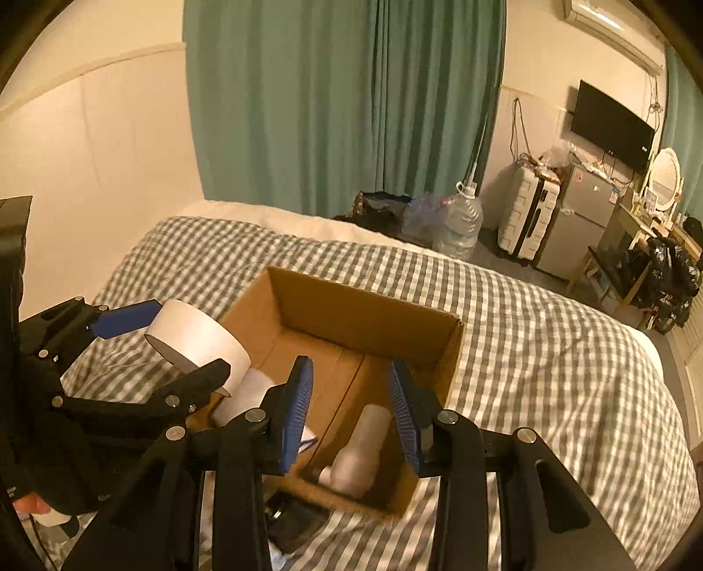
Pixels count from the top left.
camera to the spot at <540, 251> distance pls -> Looks like 1.503 m.
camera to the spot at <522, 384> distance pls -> Looks like 0.270 m.
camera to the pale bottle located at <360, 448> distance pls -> Looks like 0.227 m.
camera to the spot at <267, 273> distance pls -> Looks like 0.300 m.
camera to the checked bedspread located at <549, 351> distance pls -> Looks like 0.277 m.
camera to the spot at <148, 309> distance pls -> Looks like 0.154 m.
